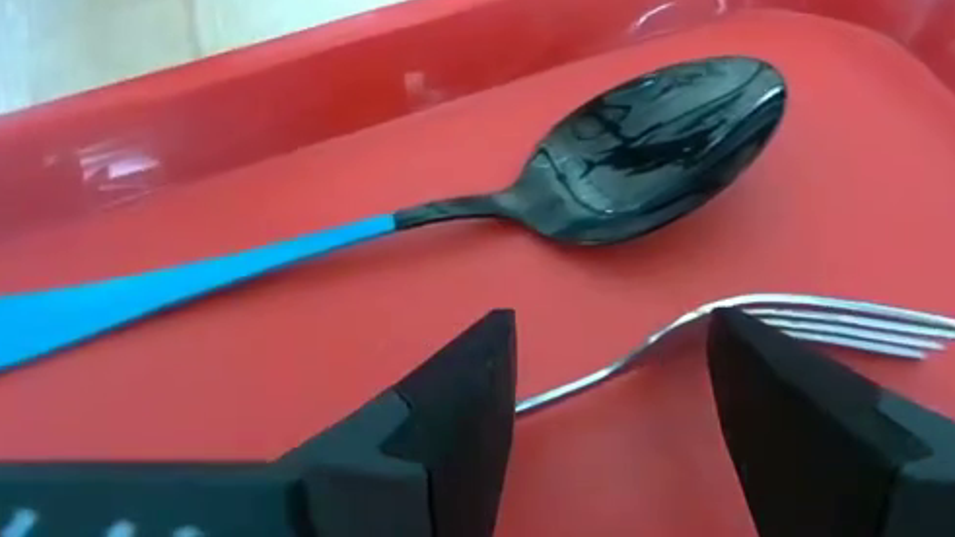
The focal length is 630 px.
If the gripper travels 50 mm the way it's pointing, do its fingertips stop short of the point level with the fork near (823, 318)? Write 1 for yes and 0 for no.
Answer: 0
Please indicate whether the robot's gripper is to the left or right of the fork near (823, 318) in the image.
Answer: left
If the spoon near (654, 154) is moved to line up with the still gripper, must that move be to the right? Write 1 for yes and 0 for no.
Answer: 0
